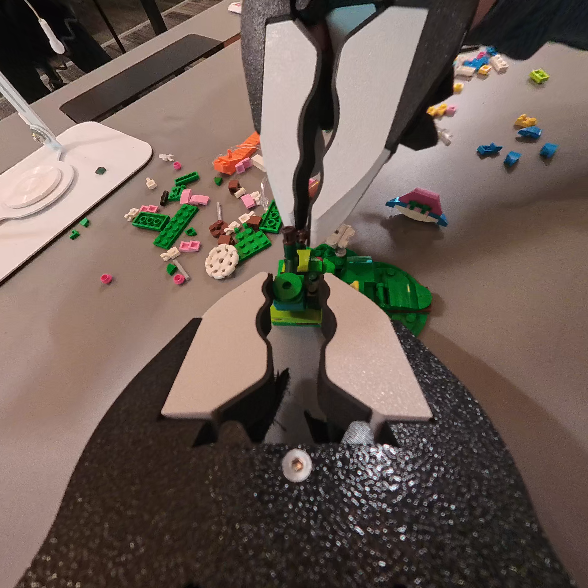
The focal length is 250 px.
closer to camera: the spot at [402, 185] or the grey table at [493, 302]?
The grey table at [493, 302]
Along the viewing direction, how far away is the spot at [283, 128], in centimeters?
11.5 cm
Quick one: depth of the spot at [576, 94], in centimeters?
22.2 cm
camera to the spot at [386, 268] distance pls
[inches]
6.5 in
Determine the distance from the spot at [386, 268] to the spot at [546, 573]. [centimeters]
14.1 cm
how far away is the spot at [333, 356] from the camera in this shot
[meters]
0.079 m
